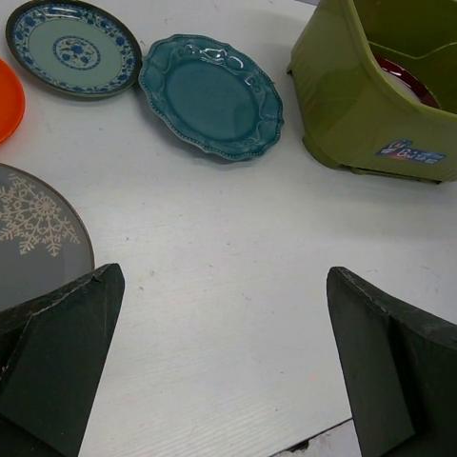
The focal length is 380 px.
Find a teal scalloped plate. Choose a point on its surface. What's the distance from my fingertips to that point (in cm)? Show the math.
Where the fingertips would meet: at (223, 274), depth ≈ 14.9 cm
Teal scalloped plate: at (212, 95), depth ≈ 51.4 cm
Forward = object depth − fingertip depth = 51.4 − 14.9 = 36.5 cm
Right of the fingertips ≈ -2.7 cm
Down from the fingertips ≈ -20.5 cm
Straight-line distance = √(forward² + right² + down²) = √(36.5² + (-2.7)² + (-20.5)²) = 41.9 cm
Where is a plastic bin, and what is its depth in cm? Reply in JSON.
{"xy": [363, 126], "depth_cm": 47.0}
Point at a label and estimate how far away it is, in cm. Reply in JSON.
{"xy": [399, 149], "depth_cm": 51.1}
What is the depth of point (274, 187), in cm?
50.3
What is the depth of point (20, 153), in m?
0.381
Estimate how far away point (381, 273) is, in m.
0.523
